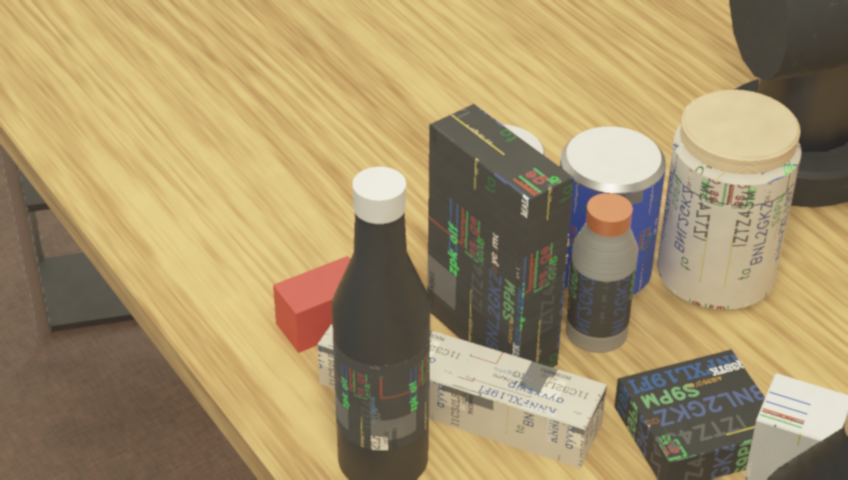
is the bottle at column 381, row 341 further away than 140 cm from cam
(Y/N)
N.
Range to the point at column 749, row 173 (cm)? A rough figure will do.
109 cm.
which one closer to camera, the point at column 632, row 142 or the point at column 354, row 348?
The point at column 354, row 348.
Let me know the depth of the box at column 496, row 236. Use cm. A rough figure will do.
105 cm.
